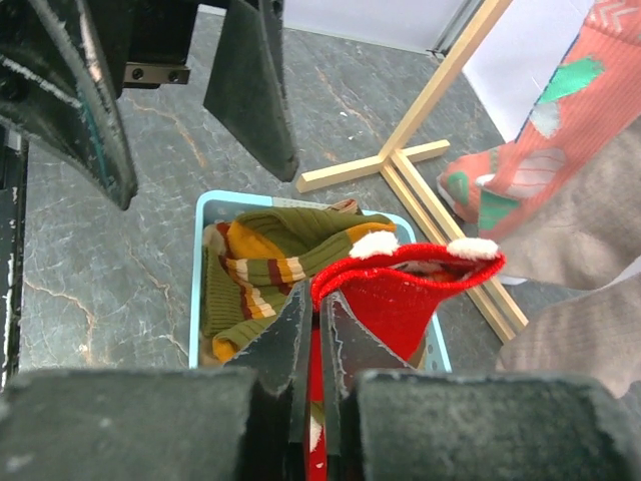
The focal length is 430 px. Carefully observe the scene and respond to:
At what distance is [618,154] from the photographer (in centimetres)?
29.1

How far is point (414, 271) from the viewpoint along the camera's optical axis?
0.473 ft

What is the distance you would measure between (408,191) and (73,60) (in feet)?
1.53

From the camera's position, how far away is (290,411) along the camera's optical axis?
4.5 cm

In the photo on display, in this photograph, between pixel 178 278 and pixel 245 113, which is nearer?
pixel 245 113

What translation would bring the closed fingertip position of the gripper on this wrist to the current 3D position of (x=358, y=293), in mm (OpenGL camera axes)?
(13, 1, 13)

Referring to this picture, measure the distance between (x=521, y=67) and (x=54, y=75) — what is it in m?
0.81

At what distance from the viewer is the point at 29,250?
1.206 feet

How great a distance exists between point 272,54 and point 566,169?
0.29 m

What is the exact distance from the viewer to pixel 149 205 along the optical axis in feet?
1.42

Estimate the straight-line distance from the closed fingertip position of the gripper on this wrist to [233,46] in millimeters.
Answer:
136

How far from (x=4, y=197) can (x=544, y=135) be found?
0.47 meters

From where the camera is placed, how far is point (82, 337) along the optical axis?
13.67 inches

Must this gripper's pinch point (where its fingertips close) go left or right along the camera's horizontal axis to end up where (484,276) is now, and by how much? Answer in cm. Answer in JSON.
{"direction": "right", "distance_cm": 5.4}

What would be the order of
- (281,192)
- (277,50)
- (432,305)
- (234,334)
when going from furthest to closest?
(281,192) → (234,334) → (277,50) → (432,305)

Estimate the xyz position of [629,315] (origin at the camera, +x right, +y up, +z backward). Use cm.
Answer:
(18.6, -4.5, -25.8)

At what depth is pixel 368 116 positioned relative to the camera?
648 millimetres

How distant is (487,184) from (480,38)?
0.499 ft

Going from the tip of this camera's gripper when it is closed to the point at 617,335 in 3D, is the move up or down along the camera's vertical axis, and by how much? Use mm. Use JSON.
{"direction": "down", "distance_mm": 41}

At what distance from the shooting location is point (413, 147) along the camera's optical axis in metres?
0.61

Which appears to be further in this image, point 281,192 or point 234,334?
point 281,192

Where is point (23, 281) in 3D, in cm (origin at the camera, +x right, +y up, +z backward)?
(-24.3, -3.3, -35.3)

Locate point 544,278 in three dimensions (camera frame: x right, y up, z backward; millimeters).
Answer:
(170, -28, -326)

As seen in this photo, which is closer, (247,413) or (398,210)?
(247,413)

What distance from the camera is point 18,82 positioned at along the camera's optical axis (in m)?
0.16

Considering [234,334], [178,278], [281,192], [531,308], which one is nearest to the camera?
[234,334]

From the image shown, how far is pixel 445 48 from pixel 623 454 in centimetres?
99.3
